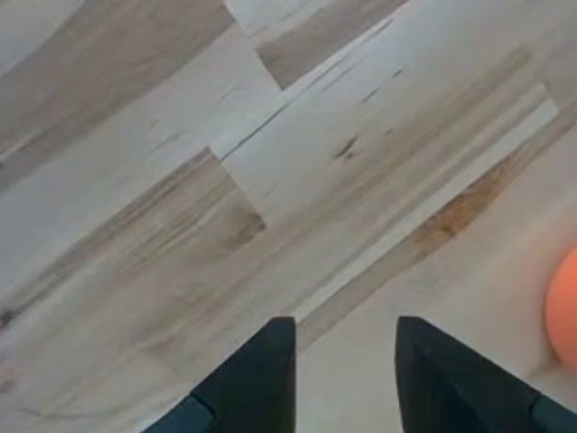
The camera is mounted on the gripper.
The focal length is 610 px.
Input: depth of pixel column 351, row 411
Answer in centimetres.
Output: Roughly 28.8cm
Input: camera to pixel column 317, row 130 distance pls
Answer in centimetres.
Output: Roughly 27.1cm
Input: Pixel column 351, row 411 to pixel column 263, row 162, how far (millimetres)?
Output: Roughly 126mm
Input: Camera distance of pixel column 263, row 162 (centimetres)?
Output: Roughly 26.6cm
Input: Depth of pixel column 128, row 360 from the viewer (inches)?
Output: Roughly 10.2in
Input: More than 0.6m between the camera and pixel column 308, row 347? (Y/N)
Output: N
